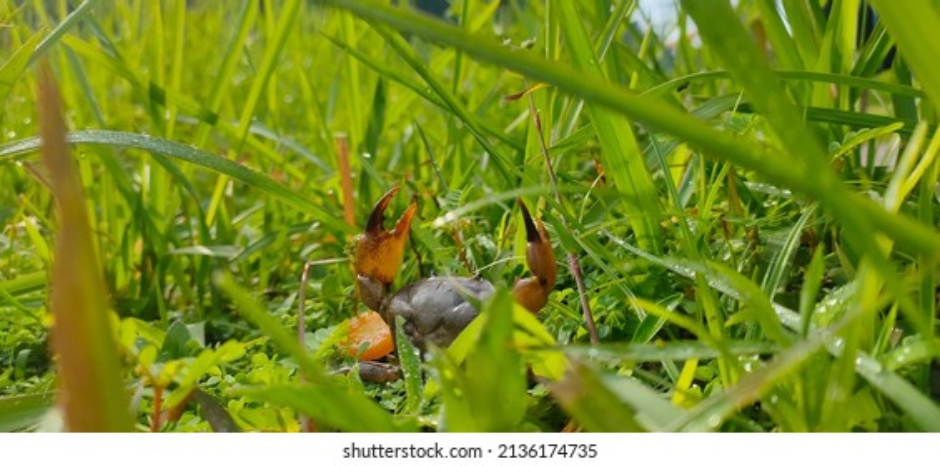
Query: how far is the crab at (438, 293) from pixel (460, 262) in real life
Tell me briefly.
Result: approx 2.5 in
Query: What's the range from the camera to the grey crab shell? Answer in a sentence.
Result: I'd estimate 20.5 in.
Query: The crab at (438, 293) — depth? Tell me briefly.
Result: Estimated at 20.6 in.
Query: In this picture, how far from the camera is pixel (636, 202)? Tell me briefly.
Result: Close to 21.1 in.
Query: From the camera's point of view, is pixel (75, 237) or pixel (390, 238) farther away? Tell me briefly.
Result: Pixel (390, 238), by depth.
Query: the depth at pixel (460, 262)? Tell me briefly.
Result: Somewhere near 23.1 in.
